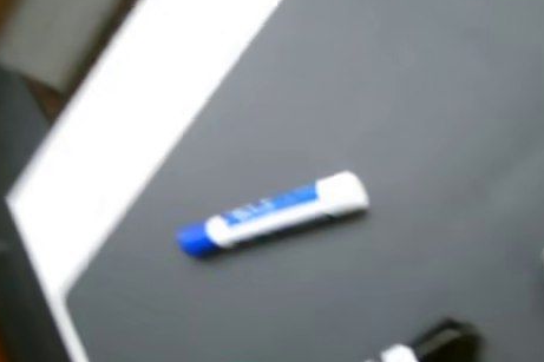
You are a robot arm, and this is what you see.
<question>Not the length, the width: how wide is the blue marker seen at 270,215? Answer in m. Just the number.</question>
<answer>0.021</answer>
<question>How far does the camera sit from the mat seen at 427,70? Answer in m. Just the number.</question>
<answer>0.214</answer>
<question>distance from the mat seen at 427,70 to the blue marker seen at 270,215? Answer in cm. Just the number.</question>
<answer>11.4</answer>
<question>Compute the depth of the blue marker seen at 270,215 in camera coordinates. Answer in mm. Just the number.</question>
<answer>238</answer>
